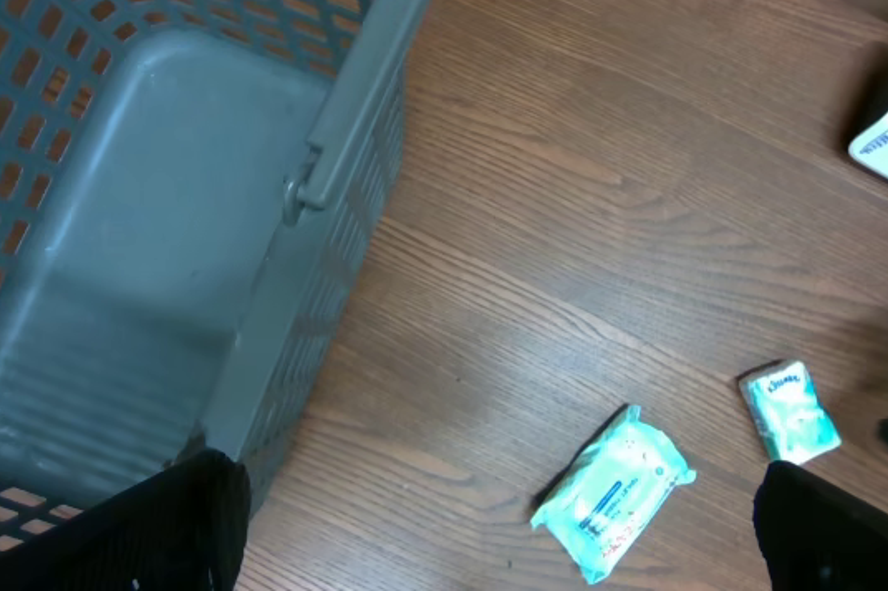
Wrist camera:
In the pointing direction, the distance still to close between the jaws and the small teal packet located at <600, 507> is 0.232 meters.
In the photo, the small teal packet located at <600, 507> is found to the right of the gripper.
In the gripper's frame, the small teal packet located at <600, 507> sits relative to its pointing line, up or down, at 0.261 meters down.
